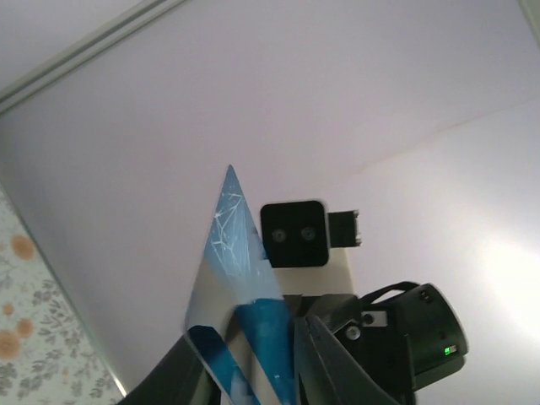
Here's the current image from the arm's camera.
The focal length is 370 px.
Q1. At what distance from the camera does pixel x=40, y=61 appear? No need to be exact.
A1. about 25 inches

Q2. which of pixel x=235, y=295 and pixel x=328, y=85 does the camera see from farther away
A2. pixel x=328, y=85

Q3. 20 inches — is pixel x=76, y=57 closer than that to the camera? Return a boolean.
A3. false

